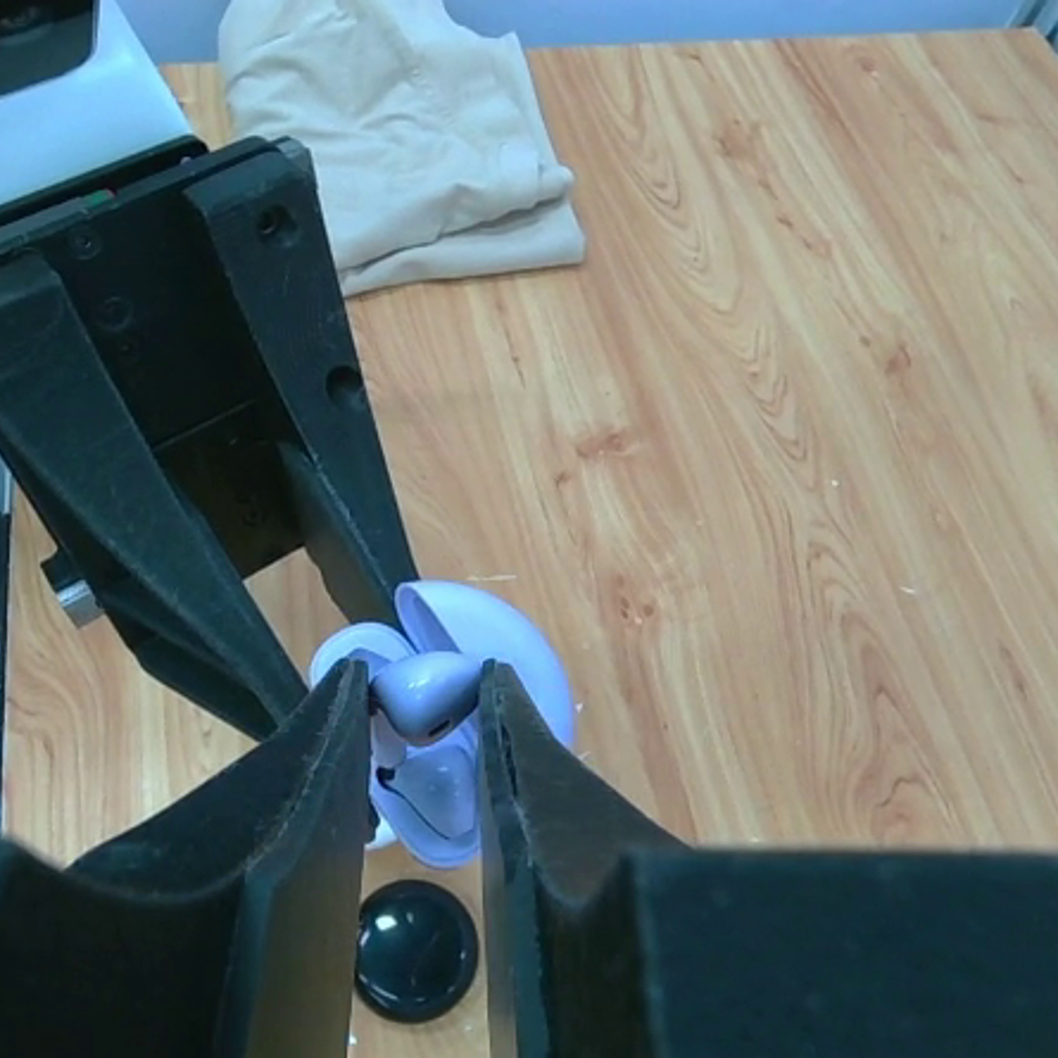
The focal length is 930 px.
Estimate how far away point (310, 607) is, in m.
0.41
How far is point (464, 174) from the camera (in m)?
0.51
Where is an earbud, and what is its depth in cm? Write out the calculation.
Position in the image: (422, 690)
Edge pixels: (405, 659), (459, 722)
Size in the image = √((459 - 405)² + (722 - 659)²) = 83 px
Real size ≈ 1.3 cm
Depth = focal length × real size / size in the image = 930 × 1.3 / 83 = 14.6 cm
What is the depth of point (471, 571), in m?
0.43
